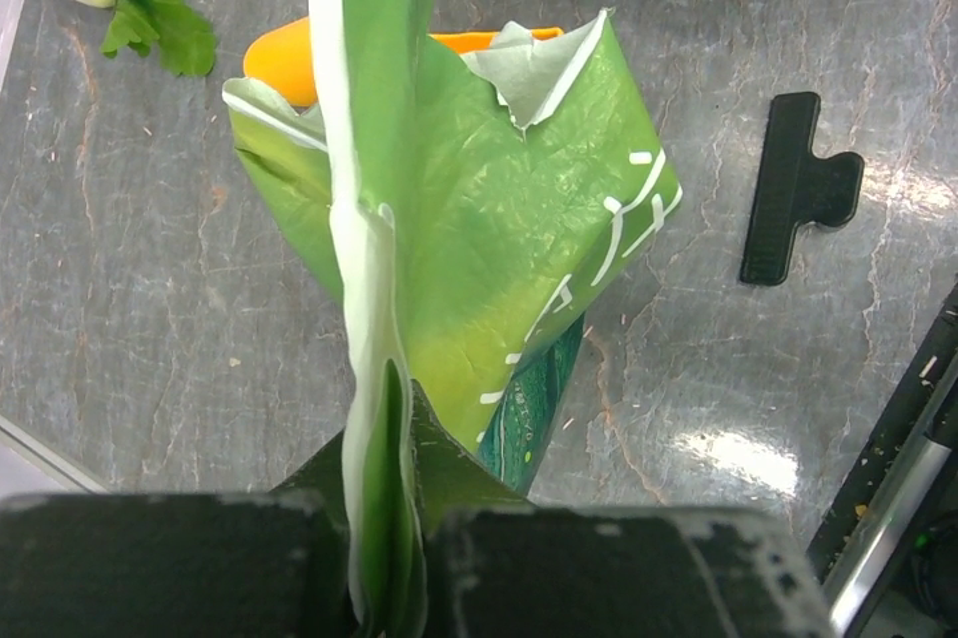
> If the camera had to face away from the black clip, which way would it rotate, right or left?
Left.
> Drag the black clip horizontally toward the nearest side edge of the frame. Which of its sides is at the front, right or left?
Right.
